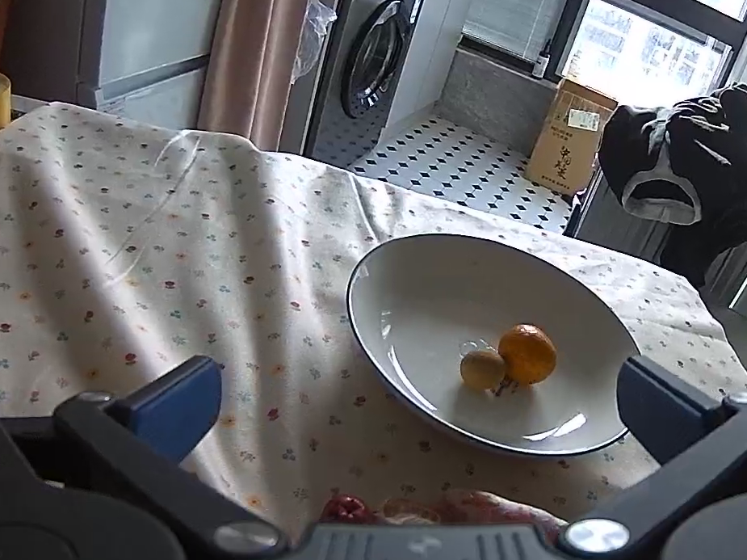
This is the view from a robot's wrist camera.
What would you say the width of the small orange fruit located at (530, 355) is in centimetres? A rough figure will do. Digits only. 3
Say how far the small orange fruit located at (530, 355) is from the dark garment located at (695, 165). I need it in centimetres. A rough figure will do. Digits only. 97
